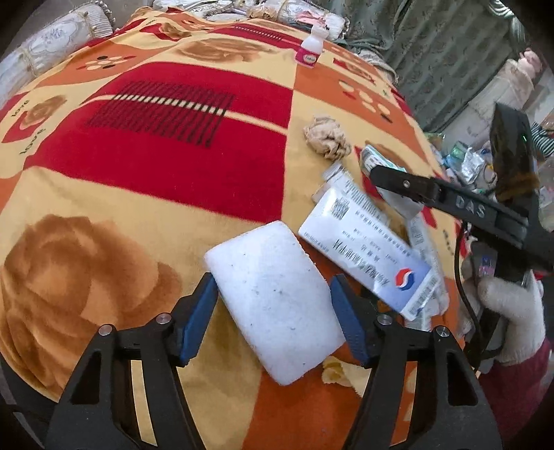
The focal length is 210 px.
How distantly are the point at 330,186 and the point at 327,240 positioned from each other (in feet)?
0.152

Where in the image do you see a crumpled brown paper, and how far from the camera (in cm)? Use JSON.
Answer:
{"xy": [327, 138], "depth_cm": 20.9}

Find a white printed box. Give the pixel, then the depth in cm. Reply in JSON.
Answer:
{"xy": [364, 249], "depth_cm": 14.8}

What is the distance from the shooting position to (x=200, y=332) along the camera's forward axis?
0.257 ft

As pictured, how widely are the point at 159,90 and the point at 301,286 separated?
270 millimetres

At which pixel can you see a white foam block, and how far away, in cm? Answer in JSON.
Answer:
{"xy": [277, 298], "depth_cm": 10.5}

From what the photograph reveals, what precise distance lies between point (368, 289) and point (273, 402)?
0.377ft

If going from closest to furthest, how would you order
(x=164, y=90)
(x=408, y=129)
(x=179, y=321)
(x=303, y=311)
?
(x=179, y=321)
(x=303, y=311)
(x=164, y=90)
(x=408, y=129)

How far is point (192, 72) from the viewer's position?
0.777ft

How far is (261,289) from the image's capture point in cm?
10.5

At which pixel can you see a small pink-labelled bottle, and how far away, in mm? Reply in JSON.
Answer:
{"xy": [312, 48], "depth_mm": 333}

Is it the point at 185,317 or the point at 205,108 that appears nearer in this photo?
the point at 185,317

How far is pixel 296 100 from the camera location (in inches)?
10.76

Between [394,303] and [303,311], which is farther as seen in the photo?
[394,303]

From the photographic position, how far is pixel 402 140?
35.5cm

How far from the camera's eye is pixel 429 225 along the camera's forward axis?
255 millimetres

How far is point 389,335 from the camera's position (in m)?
0.060

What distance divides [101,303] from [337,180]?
0.669 feet

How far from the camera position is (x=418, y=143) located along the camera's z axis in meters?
0.394

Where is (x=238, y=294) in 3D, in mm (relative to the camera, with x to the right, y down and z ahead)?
(-18, 34, 103)

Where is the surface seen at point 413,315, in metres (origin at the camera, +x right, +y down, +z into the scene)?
(0.112, 0.072, 0.134)
